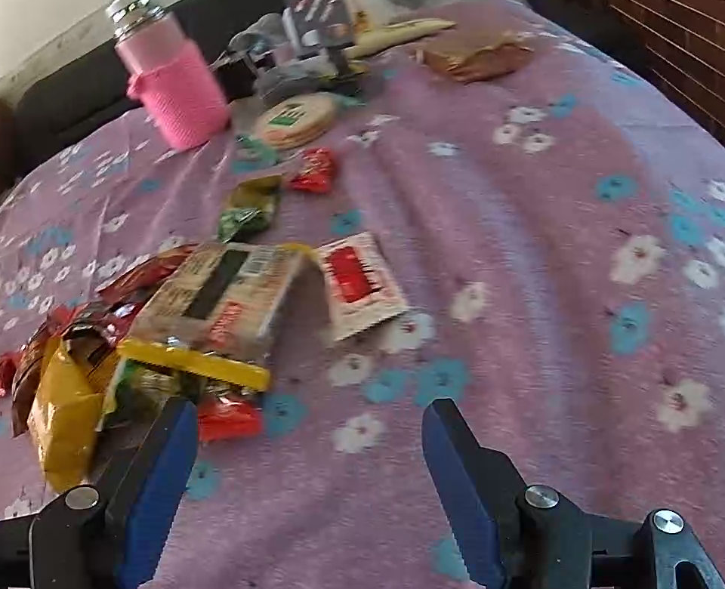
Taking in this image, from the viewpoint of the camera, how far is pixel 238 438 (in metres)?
0.20

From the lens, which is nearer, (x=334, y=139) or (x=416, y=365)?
(x=416, y=365)

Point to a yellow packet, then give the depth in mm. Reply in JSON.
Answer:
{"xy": [65, 417], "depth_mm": 189}

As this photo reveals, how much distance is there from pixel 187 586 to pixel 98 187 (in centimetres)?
48.8

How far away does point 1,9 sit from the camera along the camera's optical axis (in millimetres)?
1182

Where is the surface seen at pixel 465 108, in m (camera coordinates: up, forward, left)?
(0.141, 0.331, -0.082)

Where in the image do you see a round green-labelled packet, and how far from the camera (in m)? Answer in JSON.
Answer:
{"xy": [299, 118], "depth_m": 0.386}

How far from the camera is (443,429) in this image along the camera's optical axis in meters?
0.10

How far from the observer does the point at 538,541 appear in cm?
6.6

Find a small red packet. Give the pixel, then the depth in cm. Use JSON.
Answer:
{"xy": [229, 418], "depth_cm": 19.8}

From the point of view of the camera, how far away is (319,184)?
1.043 ft

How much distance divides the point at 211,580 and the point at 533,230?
0.22m

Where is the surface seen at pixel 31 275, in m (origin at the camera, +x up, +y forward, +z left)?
(0.018, 0.384, 0.333)

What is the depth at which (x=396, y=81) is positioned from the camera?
40.7 centimetres

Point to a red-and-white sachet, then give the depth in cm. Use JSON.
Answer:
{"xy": [359, 285], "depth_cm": 23.8}

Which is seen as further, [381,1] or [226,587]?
[381,1]

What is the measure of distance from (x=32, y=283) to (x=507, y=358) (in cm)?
43.3

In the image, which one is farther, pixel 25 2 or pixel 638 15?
pixel 25 2

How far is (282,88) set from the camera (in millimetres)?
433

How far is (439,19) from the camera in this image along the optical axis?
0.51m

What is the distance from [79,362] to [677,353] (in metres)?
0.31
